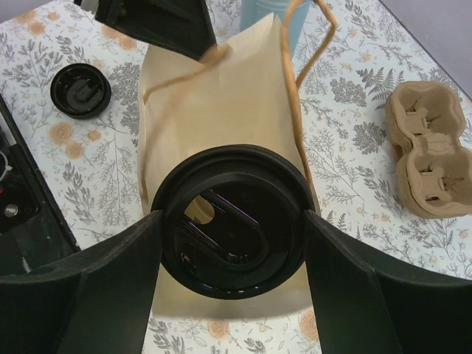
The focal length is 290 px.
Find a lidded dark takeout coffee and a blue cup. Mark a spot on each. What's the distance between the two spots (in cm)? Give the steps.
Lidded dark takeout coffee: pixel (232, 221), depth ~ 14.3 cm
Blue cup: pixel (295, 23), depth ~ 43.0 cm
Gap across the image ~ 27.1 cm
Depth gap = 43.0 - 14.3 = 28.7 cm
Total distance = sqrt(gap across the image**2 + depth gap**2) = sqrt(27.1**2 + 28.7**2) = 39.5 cm
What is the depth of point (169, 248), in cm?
14.1
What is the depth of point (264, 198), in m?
0.140
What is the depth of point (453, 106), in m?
0.448
